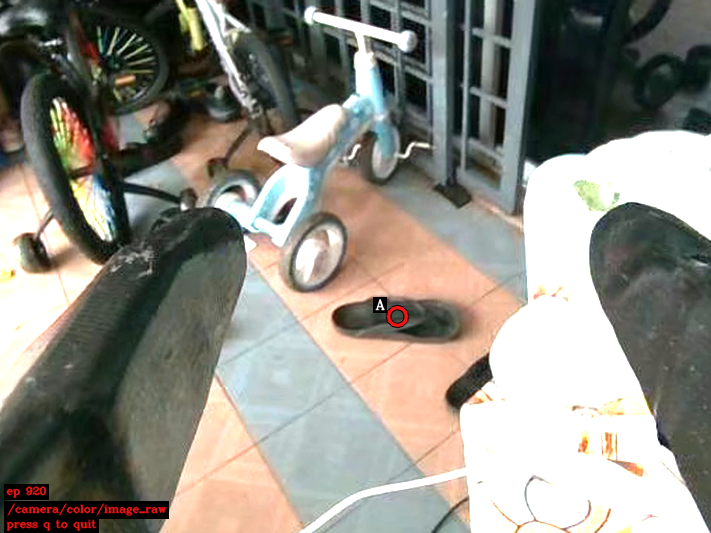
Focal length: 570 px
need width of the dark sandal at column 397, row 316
About 0.079 metres across.
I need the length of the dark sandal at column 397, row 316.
Around 0.254 metres, longest side.
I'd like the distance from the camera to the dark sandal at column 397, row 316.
Maybe 1.097 metres.
